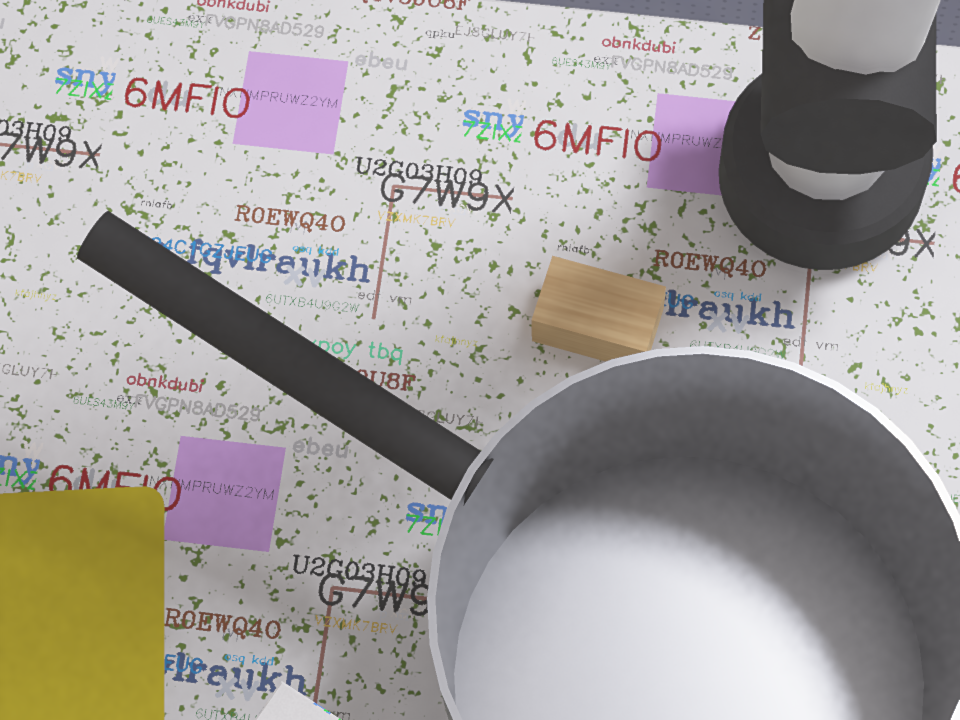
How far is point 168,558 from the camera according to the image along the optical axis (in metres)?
1.09

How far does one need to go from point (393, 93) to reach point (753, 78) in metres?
0.16

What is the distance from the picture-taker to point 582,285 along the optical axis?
1.10 m

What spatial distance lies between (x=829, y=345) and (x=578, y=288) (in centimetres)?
11.0

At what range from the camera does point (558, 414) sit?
3.300 ft

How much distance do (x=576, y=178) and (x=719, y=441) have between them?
0.14m

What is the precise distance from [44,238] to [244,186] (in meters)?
0.09

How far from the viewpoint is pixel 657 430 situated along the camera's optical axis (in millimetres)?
1062

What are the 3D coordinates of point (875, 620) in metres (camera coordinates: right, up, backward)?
(0.160, -0.105, -1.065)

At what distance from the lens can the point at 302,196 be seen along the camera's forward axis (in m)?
1.14

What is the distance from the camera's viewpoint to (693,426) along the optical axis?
1.06 m

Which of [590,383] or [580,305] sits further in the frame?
[580,305]

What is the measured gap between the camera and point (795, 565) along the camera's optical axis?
3.524 ft

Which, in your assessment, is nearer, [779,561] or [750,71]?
[779,561]

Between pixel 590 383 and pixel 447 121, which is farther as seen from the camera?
pixel 447 121

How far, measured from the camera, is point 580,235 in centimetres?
113.3

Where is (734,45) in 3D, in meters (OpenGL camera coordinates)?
(0.112, 0.139, -1.164)
